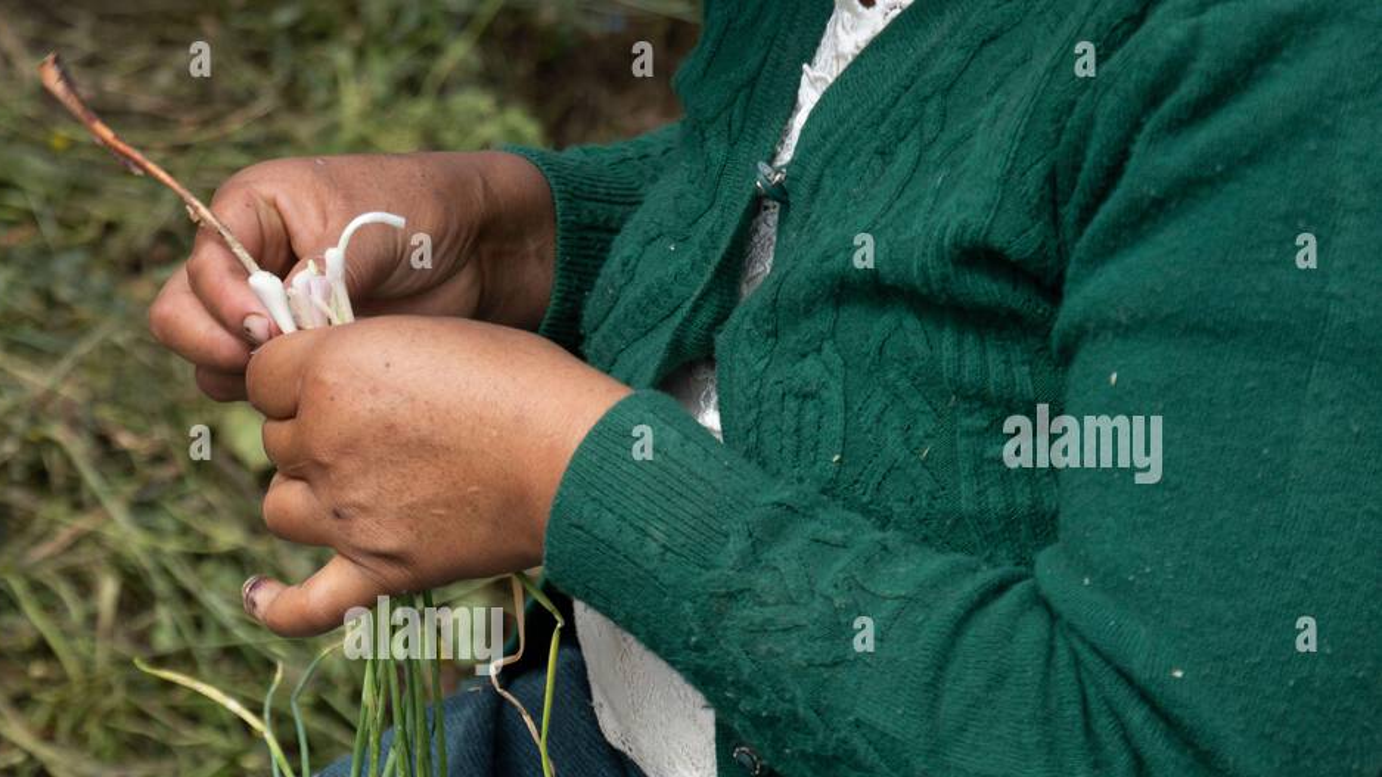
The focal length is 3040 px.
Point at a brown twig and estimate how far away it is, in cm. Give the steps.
Location: (136, 158)
Edges: (39, 65), (261, 272)
Size in pixels = √((261 - 39)² + (272 - 65)²) = 304 px
True size ≈ 10.8 cm
Depth = focal length · true size / size in pixels = 3040 · 10.8 / 304 = 108.0 cm
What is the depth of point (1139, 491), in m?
0.912
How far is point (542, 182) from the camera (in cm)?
126.6
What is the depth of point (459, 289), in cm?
124.8
